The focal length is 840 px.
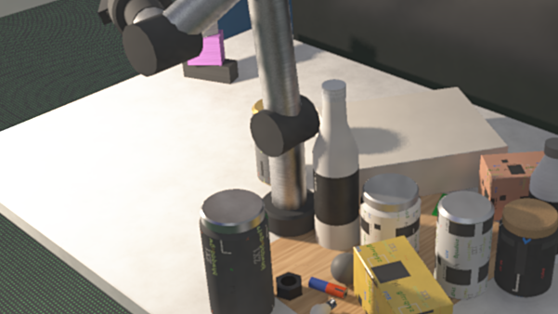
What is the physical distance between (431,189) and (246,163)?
0.30 metres

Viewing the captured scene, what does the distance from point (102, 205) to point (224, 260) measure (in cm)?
36.1

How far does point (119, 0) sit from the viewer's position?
1.09m

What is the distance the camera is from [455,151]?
1.19m

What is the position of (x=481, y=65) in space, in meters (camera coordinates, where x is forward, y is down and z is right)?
(1.541, -0.170, 0.376)

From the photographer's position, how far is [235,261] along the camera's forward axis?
0.94 metres

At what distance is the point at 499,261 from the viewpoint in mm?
1004

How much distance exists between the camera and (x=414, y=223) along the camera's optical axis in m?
1.05

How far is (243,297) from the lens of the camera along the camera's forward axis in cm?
96.7

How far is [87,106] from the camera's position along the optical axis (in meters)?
1.52

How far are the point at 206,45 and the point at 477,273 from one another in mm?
743

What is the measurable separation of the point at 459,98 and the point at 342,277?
438 millimetres

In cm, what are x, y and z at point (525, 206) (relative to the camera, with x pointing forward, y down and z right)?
(99.1, 6.0, 29.7)

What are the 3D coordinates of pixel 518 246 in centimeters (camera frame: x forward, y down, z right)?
(96.8, 10.5, 28.1)

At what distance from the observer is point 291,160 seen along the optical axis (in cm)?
109.7

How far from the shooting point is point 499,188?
1.12 m
